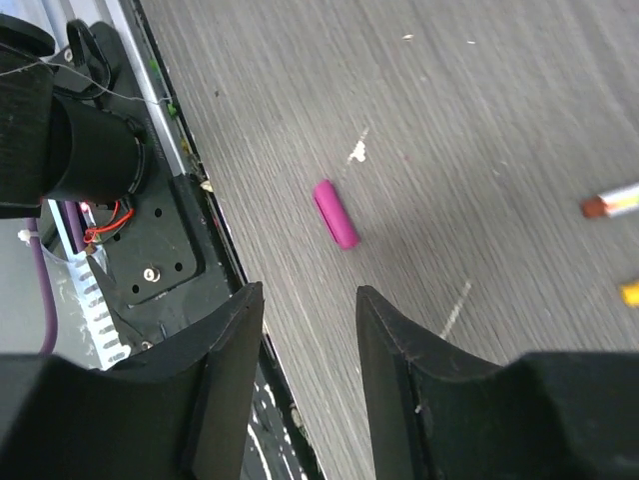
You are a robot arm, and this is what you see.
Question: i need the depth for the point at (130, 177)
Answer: approx. 10.1 in

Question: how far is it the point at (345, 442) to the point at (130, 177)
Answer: approx. 8.6 in

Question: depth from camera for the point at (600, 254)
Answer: approx. 7.6 in

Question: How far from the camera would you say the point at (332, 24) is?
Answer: approx. 9.2 in

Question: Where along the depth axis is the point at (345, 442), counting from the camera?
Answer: approx. 9.4 in

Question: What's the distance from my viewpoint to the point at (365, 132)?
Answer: approx. 9.0 in

